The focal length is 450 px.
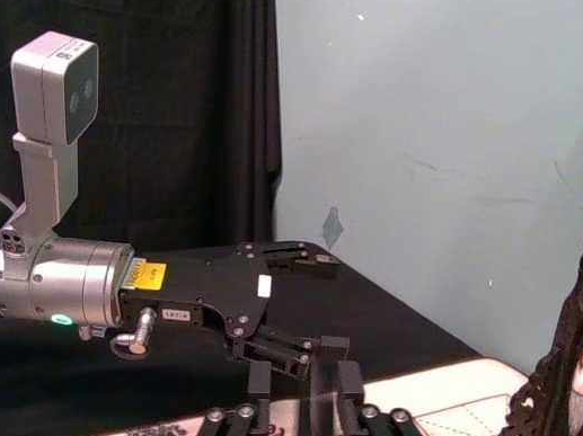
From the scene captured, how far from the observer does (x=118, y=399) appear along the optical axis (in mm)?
372

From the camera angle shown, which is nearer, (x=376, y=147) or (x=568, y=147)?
(x=568, y=147)

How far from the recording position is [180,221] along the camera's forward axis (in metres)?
0.939

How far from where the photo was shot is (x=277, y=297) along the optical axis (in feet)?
1.940

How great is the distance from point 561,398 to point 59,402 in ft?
1.256

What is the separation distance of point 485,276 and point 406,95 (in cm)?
25.3

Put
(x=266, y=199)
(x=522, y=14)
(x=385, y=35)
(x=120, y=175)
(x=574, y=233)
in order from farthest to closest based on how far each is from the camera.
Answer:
(x=266, y=199) > (x=120, y=175) > (x=385, y=35) > (x=522, y=14) > (x=574, y=233)

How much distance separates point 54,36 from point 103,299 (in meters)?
0.153

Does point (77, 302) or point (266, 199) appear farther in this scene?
point (266, 199)

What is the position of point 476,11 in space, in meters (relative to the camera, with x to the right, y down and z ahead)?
(0.194, -0.217, 0.476)

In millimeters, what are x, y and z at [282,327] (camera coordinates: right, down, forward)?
(-11, 127, 508)

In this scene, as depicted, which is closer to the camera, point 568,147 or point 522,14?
point 568,147

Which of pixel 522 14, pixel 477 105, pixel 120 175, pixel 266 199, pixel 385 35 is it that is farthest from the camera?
pixel 266 199

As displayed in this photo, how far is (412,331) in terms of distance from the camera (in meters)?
0.513

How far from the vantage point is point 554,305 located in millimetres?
407

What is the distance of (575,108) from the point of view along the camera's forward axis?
387 millimetres

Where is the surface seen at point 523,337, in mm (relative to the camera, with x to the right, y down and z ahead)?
(230, 118, 436)

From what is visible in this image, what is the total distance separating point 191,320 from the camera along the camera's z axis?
0.942 feet

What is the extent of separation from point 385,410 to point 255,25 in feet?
2.413

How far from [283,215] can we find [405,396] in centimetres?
61.9

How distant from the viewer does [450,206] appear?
524 millimetres

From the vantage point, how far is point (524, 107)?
0.432 m

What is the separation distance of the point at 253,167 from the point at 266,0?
0.318 meters
